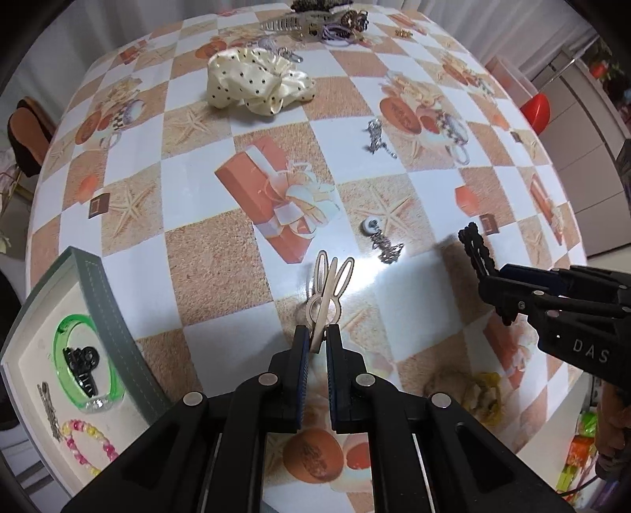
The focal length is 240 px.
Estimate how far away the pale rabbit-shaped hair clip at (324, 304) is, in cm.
14.4
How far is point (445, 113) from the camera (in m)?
0.209
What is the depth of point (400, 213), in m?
0.173
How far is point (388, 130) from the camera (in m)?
0.189
